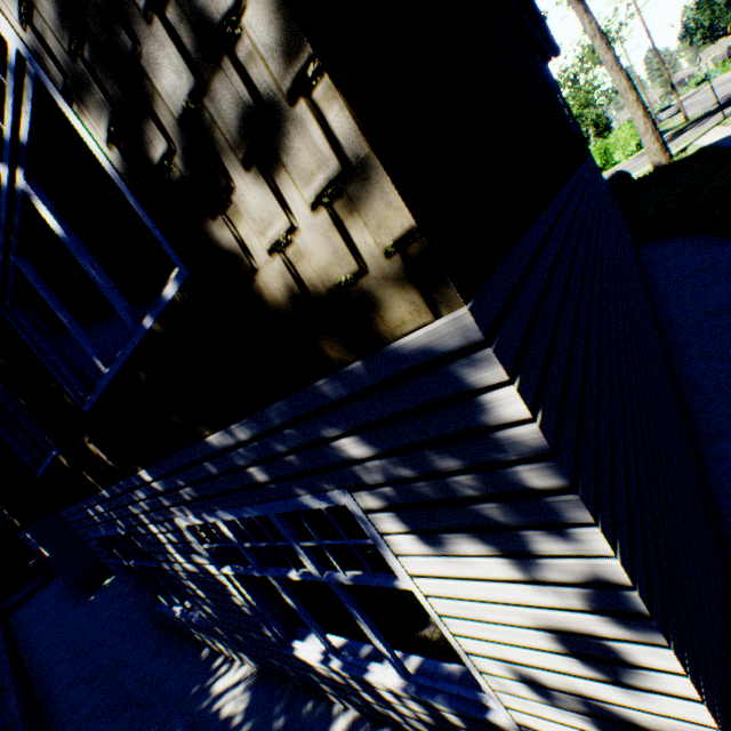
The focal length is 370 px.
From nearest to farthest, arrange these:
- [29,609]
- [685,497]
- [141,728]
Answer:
[685,497]
[141,728]
[29,609]

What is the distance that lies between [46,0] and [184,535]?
4367 mm

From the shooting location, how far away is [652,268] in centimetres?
1005

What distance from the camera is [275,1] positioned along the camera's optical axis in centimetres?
109

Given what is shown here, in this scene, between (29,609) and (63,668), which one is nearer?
(63,668)

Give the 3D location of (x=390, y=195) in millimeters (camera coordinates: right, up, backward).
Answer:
(80, 555, -1195)

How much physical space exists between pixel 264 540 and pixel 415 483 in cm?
896

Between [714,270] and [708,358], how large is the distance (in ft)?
12.5

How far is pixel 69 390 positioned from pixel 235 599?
297cm

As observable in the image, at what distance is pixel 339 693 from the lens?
4055 mm

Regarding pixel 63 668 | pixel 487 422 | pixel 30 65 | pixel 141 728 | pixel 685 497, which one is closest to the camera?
pixel 487 422

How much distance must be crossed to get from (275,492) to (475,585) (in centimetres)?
139

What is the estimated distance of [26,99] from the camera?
194 cm

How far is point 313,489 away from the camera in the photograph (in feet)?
7.52

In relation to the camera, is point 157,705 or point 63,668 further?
point 63,668

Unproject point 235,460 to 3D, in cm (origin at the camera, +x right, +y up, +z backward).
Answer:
(-93, -69, -263)

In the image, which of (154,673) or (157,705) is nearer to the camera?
(157,705)

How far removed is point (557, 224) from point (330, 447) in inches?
105

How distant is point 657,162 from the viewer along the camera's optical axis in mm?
17703

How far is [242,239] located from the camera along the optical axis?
1.60 metres

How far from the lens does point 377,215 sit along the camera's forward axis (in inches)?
49.1

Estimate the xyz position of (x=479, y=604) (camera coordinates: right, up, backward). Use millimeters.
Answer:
(623, -1312, -2004)

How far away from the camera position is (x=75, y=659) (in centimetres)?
975
